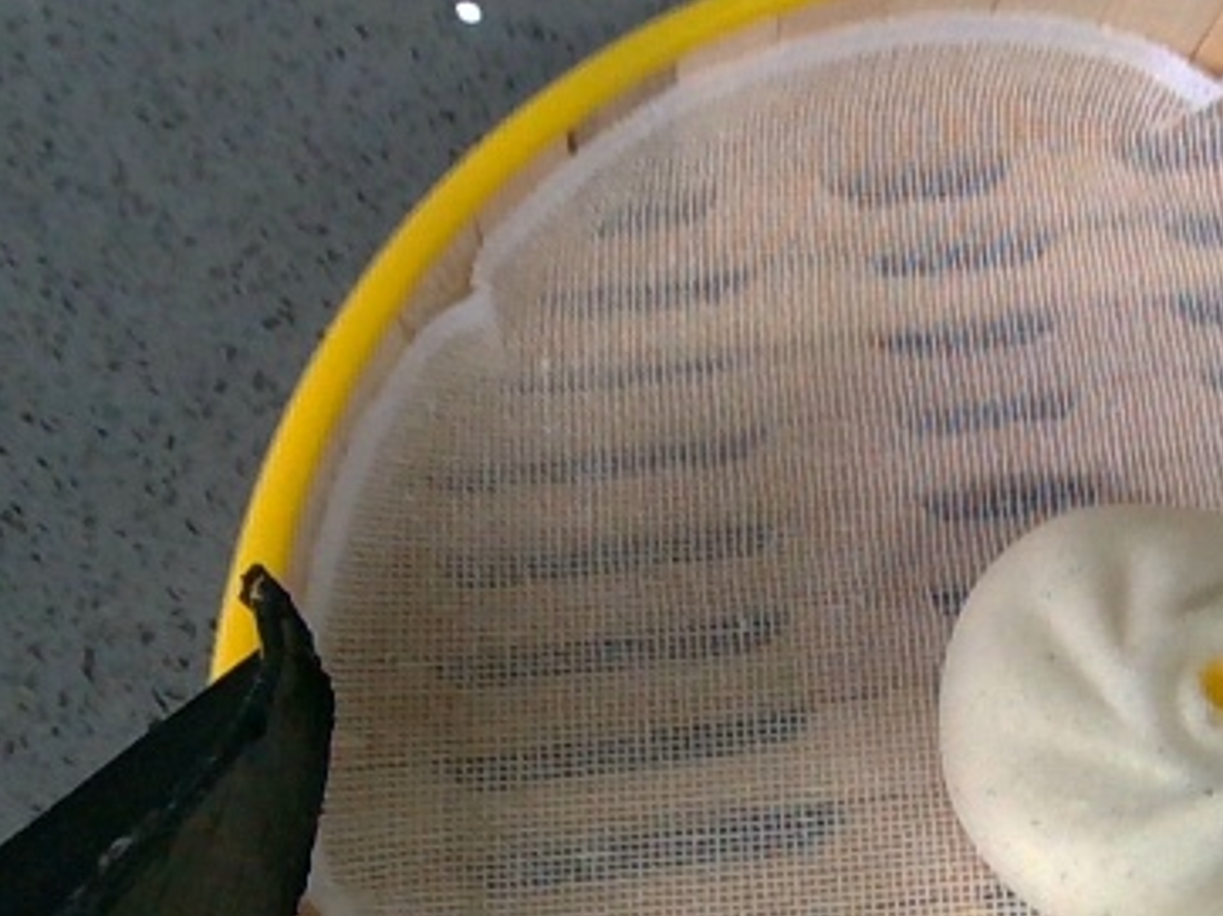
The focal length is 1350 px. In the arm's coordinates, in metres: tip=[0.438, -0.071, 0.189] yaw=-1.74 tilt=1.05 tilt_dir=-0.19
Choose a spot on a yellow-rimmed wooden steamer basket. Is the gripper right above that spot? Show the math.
Yellow-rimmed wooden steamer basket: at (913, 248)
Going straight down, the gripper lands at: (783, 888)
Offset right in the image ≈ 0.019 m
Offset up in the image ≈ 0.093 m
Image right, in the arm's axes = (cos(yaw), sin(yaw)) = (cos(-1.74), sin(-1.74)) = (-0.168, -0.986)
Image up, in the arm's axes = (-sin(yaw), cos(yaw)) = (0.986, -0.168)
Move = offset right × image right + offset up × image up = 0.019 × (-0.168, -0.986) + 0.093 × (0.986, -0.168) = (0.089, -0.034) m
New position = tip + move = (0.438, -0.071) + (0.089, -0.034) = (0.527, -0.105) m
Distance to move = √(0.089² + (-0.034)²) = 0.095 m
Lined up (within 0.02 m)? 0.095 ≥ 0.02, so no
